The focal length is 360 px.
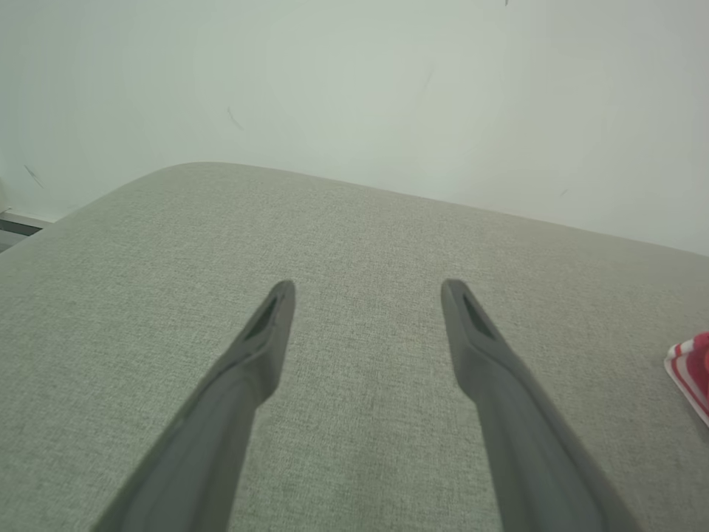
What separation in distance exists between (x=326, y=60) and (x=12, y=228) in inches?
29.90

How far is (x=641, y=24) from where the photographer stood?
0.473 m

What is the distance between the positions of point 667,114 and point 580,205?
0.572 feet

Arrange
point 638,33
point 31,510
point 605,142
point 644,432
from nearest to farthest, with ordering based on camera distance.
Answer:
point 31,510, point 644,432, point 638,33, point 605,142

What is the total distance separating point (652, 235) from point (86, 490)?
805 mm

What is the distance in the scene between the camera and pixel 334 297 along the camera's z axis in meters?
0.262

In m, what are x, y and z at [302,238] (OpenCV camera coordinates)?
(-0.046, -0.025, 0.326)

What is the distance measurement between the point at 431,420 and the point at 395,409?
21 millimetres

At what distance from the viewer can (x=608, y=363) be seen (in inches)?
9.31

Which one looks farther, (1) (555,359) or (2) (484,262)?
(2) (484,262)

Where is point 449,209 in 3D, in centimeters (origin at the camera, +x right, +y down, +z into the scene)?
(11.7, -6.9, 43.9)

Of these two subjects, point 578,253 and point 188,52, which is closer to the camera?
point 578,253

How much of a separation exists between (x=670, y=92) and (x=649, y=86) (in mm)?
35

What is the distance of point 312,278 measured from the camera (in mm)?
278

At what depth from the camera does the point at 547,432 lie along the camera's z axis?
0.061m

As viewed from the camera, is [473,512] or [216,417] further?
[473,512]

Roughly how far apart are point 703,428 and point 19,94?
3.393 feet

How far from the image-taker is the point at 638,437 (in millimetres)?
196

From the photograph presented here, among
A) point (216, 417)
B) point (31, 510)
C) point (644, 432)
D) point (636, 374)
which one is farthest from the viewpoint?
point (636, 374)

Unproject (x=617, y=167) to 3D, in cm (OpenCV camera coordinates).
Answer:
(42.9, -16.1, 56.6)

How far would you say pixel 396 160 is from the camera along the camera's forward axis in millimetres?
619

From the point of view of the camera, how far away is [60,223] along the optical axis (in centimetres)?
32.9

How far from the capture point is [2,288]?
0.808ft
